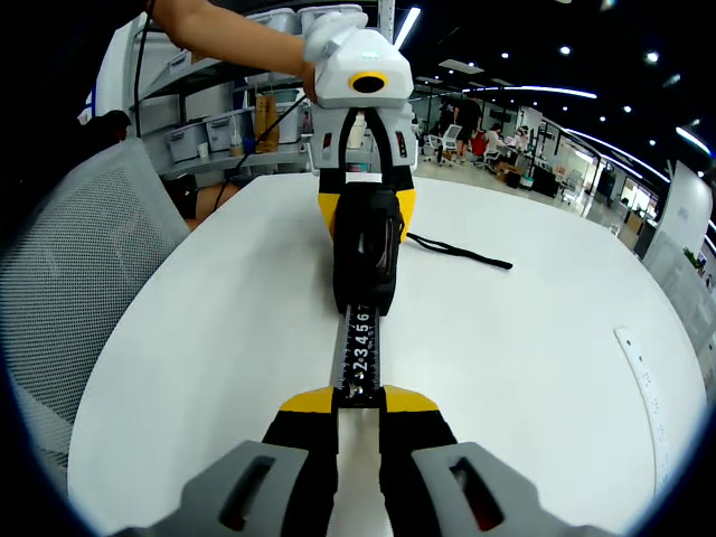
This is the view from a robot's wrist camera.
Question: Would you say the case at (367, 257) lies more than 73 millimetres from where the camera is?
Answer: Yes.

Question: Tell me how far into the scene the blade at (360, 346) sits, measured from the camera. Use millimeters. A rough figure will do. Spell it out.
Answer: One hundred forty millimetres.

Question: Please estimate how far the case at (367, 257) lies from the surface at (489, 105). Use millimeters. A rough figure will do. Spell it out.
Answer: Six thousand four hundred two millimetres.

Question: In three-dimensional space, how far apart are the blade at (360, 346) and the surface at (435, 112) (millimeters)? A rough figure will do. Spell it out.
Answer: Five thousand six hundred fifty-seven millimetres.

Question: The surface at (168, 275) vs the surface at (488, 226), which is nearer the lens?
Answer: The surface at (168, 275).

